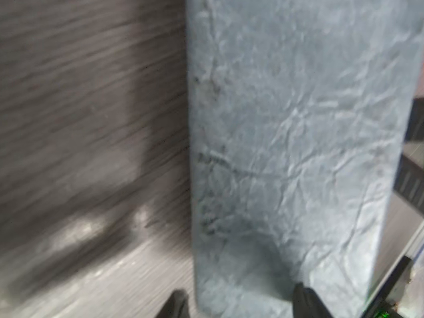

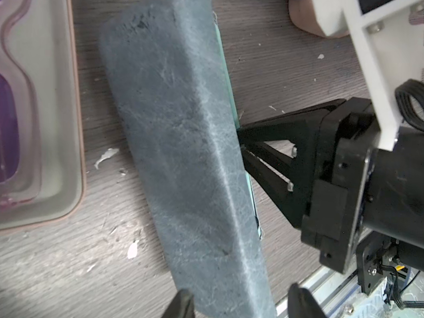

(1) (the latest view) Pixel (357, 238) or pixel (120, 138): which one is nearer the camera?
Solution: pixel (357, 238)
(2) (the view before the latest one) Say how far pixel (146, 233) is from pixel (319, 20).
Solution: 9.1 centimeters
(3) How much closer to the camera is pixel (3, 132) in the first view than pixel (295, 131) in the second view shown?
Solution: 6.2 centimeters
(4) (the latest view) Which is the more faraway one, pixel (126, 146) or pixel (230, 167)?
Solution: pixel (126, 146)
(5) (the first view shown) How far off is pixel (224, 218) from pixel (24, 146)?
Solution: 6.0 centimeters
